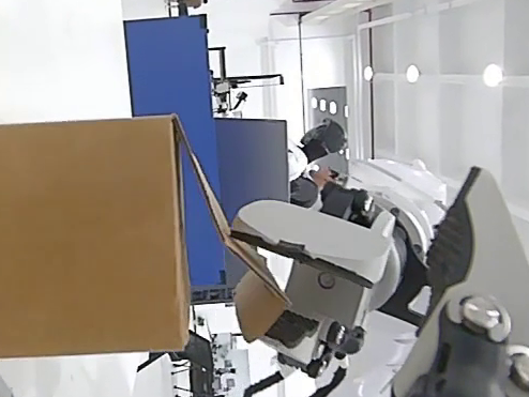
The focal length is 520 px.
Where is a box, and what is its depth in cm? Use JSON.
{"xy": [66, 219], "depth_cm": 16.6}
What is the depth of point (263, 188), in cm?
124.4
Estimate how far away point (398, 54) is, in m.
7.417
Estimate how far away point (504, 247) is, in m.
0.100
